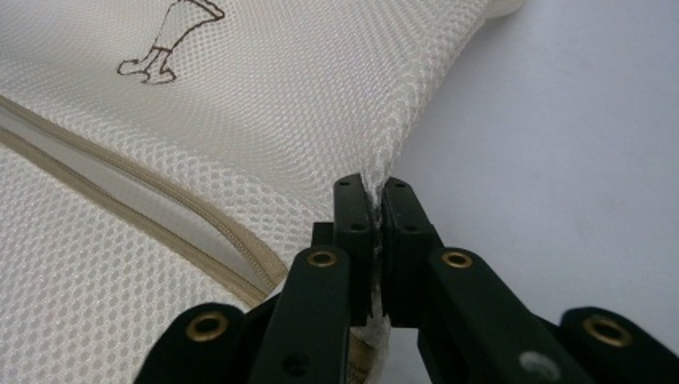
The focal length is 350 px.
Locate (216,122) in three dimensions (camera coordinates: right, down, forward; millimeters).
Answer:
(-63, -36, 181)

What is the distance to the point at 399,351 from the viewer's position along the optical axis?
0.130 m

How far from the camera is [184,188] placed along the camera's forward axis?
11.6cm

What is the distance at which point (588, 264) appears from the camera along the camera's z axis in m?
0.141

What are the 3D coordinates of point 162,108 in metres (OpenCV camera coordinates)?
(-0.095, -0.045, 0.186)

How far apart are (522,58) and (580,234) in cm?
11.3

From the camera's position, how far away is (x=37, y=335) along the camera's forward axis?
0.321ft

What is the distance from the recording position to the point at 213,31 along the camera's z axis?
0.206m

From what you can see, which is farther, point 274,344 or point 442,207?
point 442,207

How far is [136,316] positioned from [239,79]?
13.3 centimetres

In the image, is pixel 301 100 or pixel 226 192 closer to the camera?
pixel 226 192

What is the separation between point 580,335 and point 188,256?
0.098m

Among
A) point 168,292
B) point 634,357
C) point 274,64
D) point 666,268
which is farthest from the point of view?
point 274,64

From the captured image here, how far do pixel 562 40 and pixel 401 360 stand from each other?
8.16 inches

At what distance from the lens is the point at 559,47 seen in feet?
0.679

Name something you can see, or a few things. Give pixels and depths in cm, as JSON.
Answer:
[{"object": "zipper", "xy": [162, 216], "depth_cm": 12.1}, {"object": "bag", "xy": [281, 82], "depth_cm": 17.8}]

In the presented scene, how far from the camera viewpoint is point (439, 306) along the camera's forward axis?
0.064 metres

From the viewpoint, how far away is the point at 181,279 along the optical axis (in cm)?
10.0
